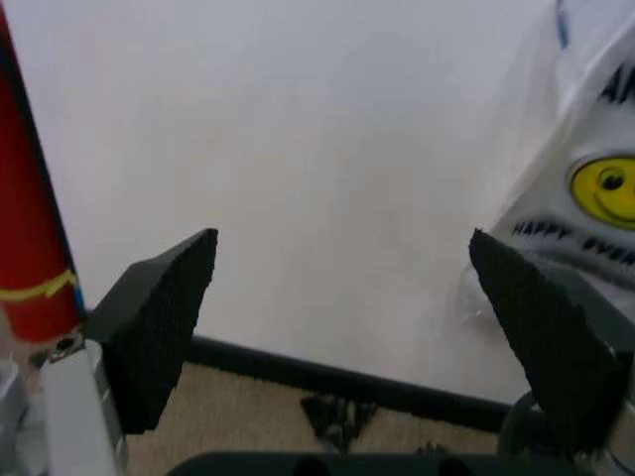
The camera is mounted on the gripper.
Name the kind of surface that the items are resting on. A white surface with a dark edge, likely a tabletop.
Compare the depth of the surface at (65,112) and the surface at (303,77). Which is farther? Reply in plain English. The surface at (65,112).
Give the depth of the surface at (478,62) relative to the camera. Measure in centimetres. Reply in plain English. Its depth is about 35.7cm.
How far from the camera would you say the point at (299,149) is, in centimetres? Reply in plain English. Estimated at 42.3cm.
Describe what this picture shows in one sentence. A gripper with two dark fingers is over a white surface with a dark edge, with a red object on the left and a white plastic bag with a yellow smiley face on the right.
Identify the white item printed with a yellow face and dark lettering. It is a plastic bag.
